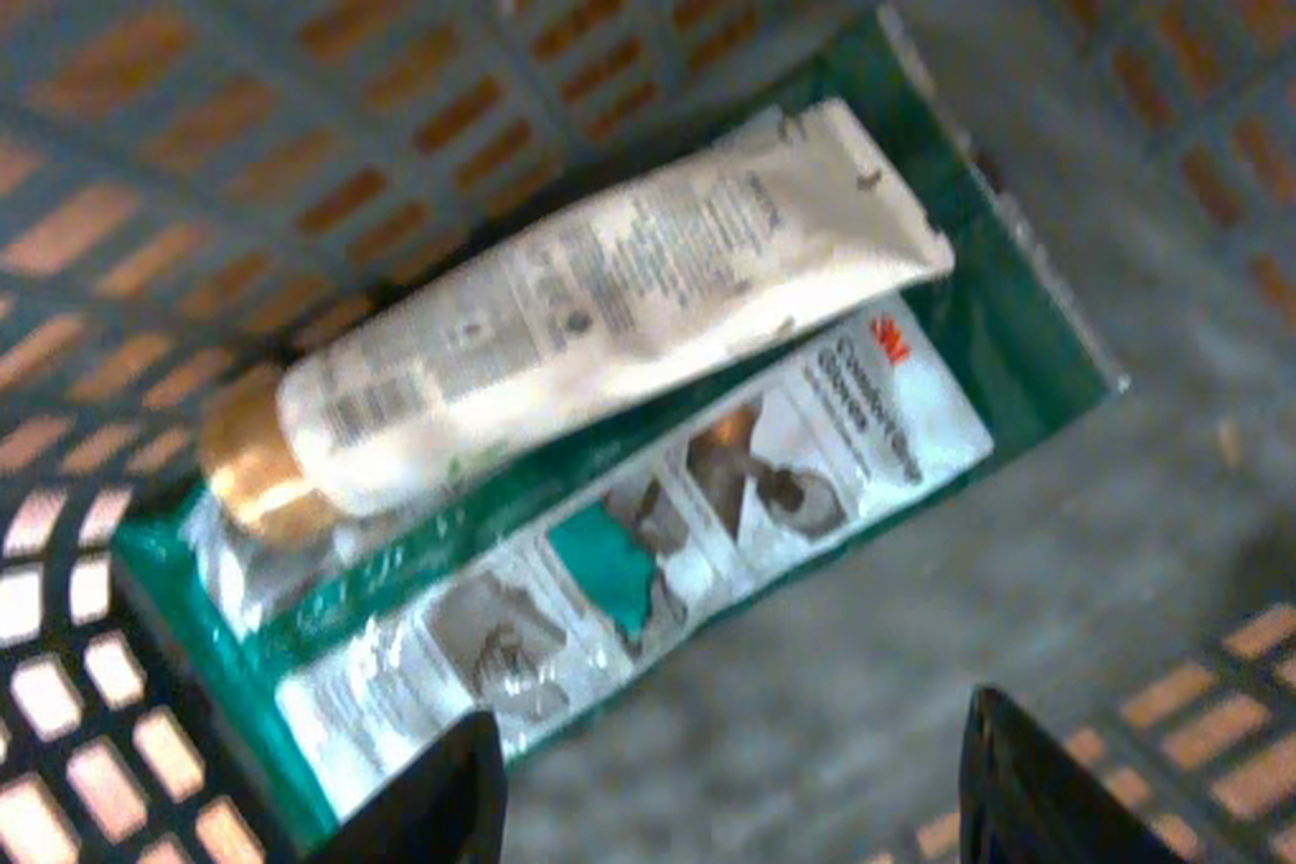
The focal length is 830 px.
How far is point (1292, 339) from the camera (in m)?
0.243
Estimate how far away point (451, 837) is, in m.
0.076
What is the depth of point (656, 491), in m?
0.255
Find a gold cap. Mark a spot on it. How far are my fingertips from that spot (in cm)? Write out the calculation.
Where the fingertips would meet: at (705, 751), depth: about 9.5 cm
Gold cap: at (263, 461), depth: about 22.6 cm
Forward = object depth - fingertip depth = 22.6 - 9.5 = 13.1 cm
Right of the fingertips: about -12.3 cm
Down from the fingertips: about -3.3 cm
Straight-line distance = sqrt(forward^2 + right^2 + down^2) = sqrt(13.1^2 + (-12.3)^2 + (-3.3)^2) = 18.3 cm
